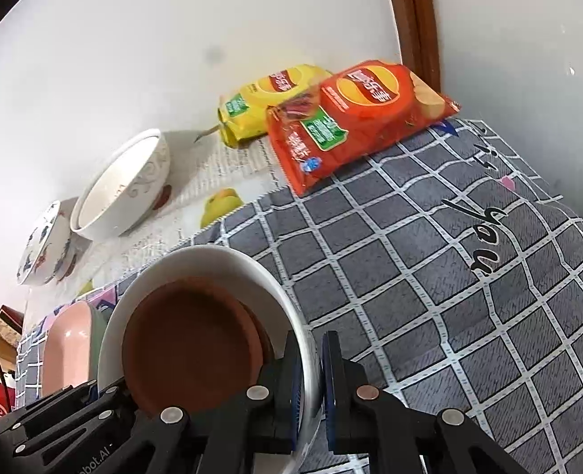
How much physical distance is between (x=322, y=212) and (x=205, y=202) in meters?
0.14

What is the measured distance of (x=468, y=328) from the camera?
5.91 inches

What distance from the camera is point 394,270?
190mm

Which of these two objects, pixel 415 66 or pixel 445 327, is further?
pixel 415 66

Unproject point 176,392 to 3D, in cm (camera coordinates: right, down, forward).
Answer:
(-5.7, 7.2, 10.9)

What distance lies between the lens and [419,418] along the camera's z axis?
0.201 ft

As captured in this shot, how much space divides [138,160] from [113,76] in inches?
6.22

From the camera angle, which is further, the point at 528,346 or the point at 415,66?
the point at 415,66

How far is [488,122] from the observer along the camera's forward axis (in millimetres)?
342

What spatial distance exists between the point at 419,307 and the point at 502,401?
8.9 centimetres

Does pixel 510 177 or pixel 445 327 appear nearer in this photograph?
pixel 445 327

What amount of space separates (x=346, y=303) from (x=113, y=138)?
47.1 cm

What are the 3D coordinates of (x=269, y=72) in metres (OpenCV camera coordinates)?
(-0.041, -0.279, 0.406)

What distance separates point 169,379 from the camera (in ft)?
0.36

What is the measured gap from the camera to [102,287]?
0.30 m

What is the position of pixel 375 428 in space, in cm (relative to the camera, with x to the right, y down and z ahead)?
(2.2, 5.0, 5.8)

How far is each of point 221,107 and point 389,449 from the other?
40.0cm

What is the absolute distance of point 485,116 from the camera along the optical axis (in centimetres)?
34.2

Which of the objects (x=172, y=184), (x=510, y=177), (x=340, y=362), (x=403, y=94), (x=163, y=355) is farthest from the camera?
(x=172, y=184)

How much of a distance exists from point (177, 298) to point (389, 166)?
0.730ft

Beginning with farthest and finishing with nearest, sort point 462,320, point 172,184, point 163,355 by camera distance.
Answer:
point 172,184 > point 462,320 > point 163,355

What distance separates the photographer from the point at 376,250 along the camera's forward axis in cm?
20.4

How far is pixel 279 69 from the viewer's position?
0.41 metres
